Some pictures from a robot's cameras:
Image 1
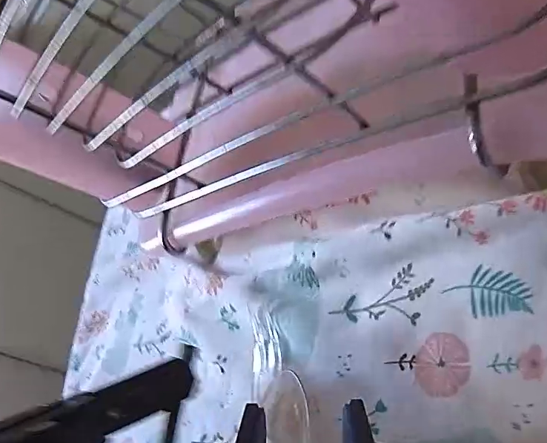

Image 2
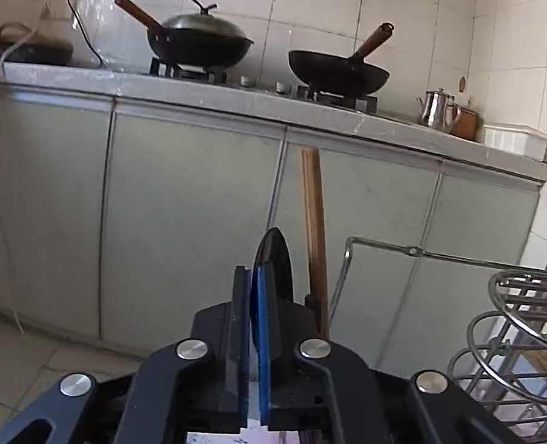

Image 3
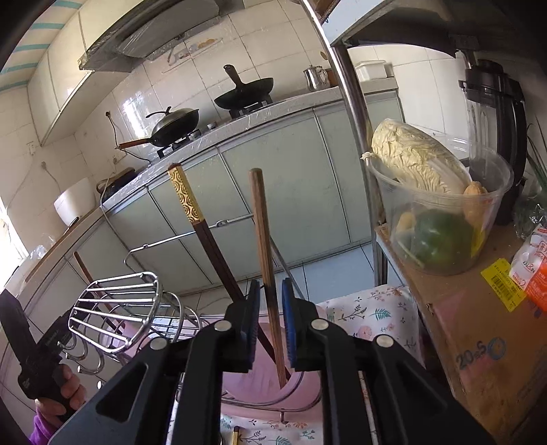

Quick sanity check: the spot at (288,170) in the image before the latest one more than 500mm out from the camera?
yes
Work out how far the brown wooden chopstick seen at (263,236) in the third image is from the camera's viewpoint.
105mm
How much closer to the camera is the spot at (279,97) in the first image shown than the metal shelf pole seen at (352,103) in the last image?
65mm
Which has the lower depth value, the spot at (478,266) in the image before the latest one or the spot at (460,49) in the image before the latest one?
the spot at (478,266) in the image before the latest one
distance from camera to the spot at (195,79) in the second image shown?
1017mm
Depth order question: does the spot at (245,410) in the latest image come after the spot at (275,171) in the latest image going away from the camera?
no
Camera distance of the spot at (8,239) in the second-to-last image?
831mm
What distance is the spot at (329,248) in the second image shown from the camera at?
890mm
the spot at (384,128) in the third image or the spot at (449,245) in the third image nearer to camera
the spot at (449,245) in the third image
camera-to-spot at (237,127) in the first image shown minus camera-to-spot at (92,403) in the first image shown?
79mm
